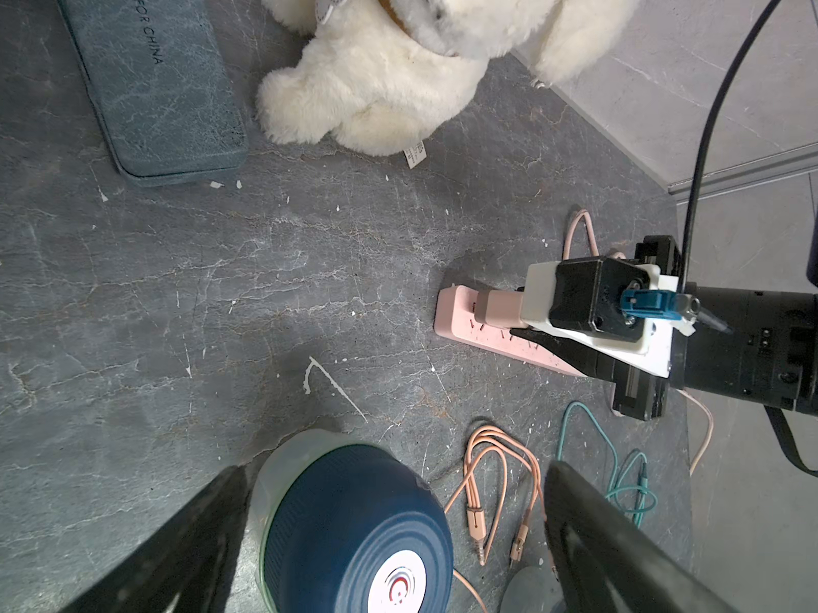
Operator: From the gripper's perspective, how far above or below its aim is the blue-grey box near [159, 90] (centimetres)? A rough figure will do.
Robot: 10 centimetres up
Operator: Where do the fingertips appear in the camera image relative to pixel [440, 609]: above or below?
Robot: above
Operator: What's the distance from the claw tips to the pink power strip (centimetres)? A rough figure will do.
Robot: 21 centimetres
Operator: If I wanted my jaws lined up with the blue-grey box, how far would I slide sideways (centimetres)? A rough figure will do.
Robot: 13 centimetres left
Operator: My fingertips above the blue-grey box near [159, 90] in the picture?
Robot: no
